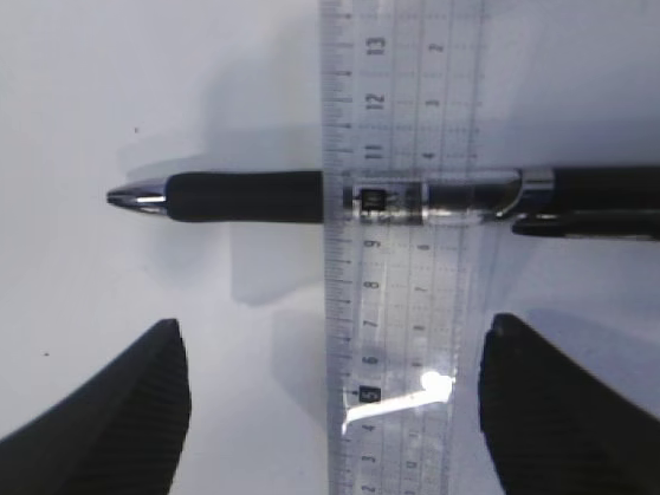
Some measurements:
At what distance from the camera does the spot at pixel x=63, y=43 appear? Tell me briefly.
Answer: Estimated at 13.1 centimetres.
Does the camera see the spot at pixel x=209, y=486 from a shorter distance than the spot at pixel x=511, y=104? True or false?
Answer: false
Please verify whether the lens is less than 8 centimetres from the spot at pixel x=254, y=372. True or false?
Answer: false
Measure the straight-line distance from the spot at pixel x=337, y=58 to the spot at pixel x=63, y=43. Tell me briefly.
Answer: About 6.8 centimetres.
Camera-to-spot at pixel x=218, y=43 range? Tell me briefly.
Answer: Depth: 12.3 centimetres.
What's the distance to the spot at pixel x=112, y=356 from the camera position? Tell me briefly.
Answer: Close to 15.9 centimetres.
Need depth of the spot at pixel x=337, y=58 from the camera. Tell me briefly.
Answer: The depth is 10.6 centimetres.
